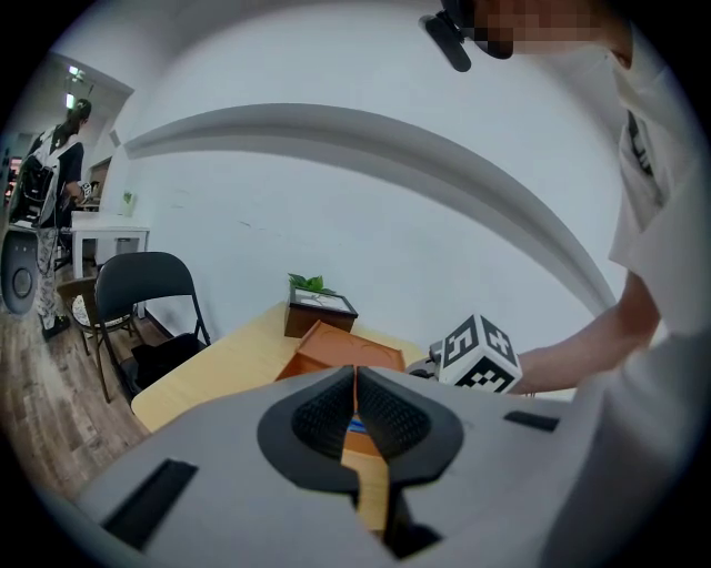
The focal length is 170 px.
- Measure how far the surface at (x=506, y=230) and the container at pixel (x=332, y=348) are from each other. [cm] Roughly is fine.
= 86
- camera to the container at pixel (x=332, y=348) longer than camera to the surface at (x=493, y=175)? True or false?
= false
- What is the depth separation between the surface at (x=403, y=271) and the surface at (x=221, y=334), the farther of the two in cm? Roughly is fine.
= 16
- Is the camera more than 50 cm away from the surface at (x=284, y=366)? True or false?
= false
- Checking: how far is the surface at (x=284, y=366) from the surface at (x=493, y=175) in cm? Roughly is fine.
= 88
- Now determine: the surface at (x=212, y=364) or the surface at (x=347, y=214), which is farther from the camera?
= surface at (x=347, y=214)
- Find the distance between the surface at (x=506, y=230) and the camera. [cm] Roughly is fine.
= 58
